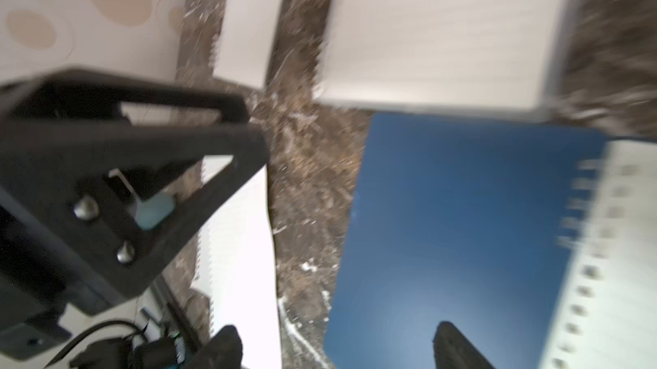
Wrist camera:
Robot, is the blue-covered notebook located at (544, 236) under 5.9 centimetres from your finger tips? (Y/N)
N

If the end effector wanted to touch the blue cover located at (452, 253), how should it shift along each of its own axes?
Move 7.7 centimetres right, 3.2 centimetres down and 8.2 centimetres forward.

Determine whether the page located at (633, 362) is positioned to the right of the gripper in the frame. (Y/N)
Y

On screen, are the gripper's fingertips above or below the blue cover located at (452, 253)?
In the image, the gripper's fingertips are below the blue cover located at (452, 253).

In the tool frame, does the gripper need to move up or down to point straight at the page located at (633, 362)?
In the gripper's frame, pointing straight at the page located at (633, 362) requires the gripper to move down.

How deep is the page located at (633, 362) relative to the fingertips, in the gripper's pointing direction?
About 1.7 centimetres along the axis.

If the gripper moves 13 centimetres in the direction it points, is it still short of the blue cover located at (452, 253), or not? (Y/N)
N

